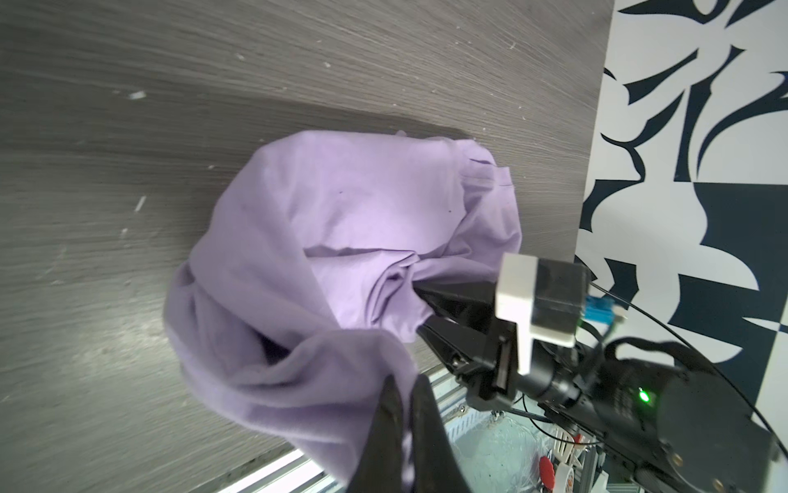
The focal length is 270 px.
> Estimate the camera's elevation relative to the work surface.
224 mm
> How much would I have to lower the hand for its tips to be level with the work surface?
161 mm
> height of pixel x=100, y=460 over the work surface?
0 mm
